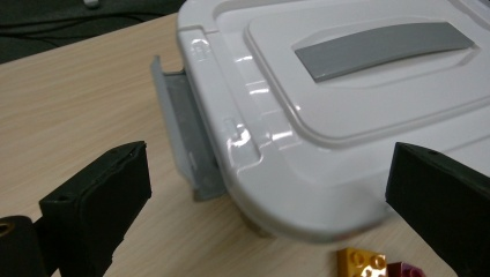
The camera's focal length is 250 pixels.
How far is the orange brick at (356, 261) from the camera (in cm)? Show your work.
Actual size: about 3.6 cm
Opposite edges: (338, 261), (386, 261)
Size in pixels = 386 - 338 = 48 px
Distance = focal length * actual size / size in pixels = 250 * 3.6 / 48 = 18.8 cm
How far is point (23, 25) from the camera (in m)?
1.24
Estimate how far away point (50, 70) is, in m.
0.29
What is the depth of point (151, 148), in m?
0.25
